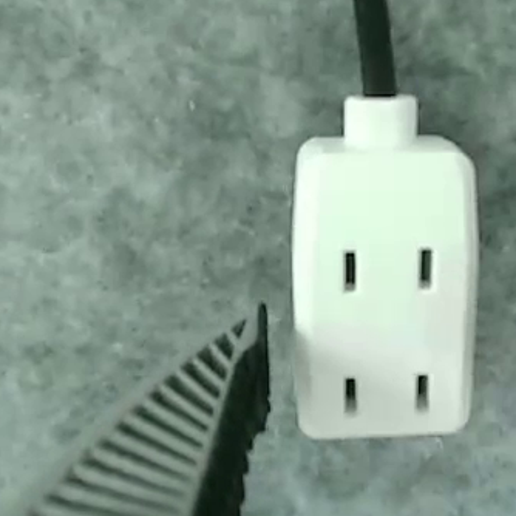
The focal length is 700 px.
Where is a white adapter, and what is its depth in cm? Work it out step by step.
Location: (383, 195)
Edges: (385, 98), (385, 436)
Size in pixels = 436 - 98 = 338 px
Physical size ≈ 5.7 cm
Depth = focal length * physical size / size in pixels = 700 * 5.7 / 338 = 11.8 cm
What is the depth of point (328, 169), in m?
0.11
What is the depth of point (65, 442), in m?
0.14
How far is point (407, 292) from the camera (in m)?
0.11
